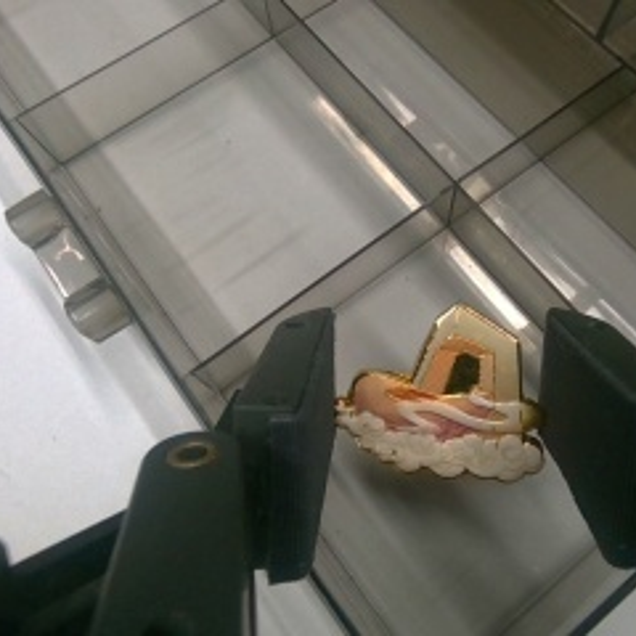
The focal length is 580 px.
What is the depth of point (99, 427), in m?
0.120
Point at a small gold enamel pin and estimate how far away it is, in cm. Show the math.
Pixel: (446, 417)
Endpoints: (389, 463), (519, 371)
Size in pixels = sqrt((519 - 389)^2 + (463 - 371)^2) = 159 px
True size ≈ 2.4 cm
Distance = focal length * true size / size in pixels = 580 * 2.4 / 159 = 8.8 cm
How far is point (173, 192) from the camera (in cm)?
14.0
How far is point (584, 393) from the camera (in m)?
0.078
